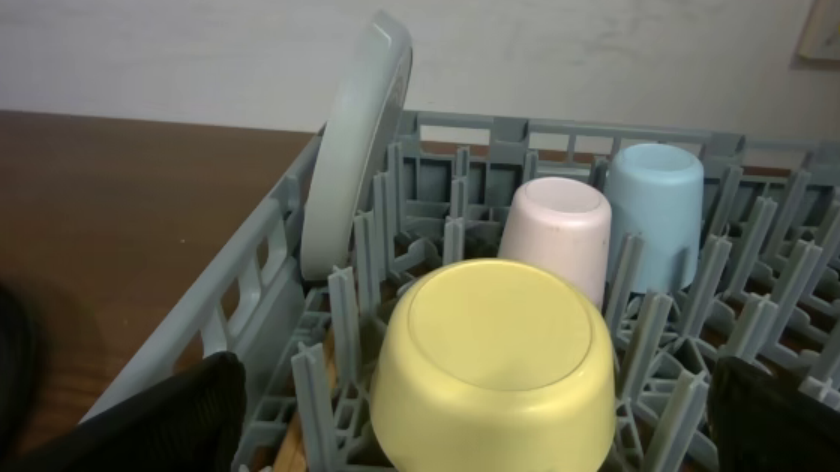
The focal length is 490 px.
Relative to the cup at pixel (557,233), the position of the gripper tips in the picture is lower.
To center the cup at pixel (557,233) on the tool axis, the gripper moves 4.5cm to the right and 5.6cm down.
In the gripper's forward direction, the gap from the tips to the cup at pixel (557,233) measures 16.5cm.
